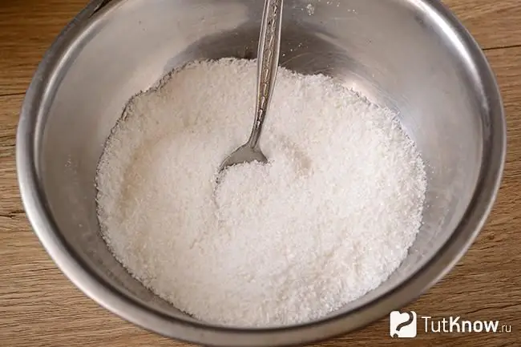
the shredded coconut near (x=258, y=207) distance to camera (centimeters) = 49
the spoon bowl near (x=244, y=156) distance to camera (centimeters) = 50
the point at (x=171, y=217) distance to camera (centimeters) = 48
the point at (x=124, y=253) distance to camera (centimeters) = 47
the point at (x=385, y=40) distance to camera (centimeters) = 52
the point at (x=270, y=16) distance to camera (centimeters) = 47
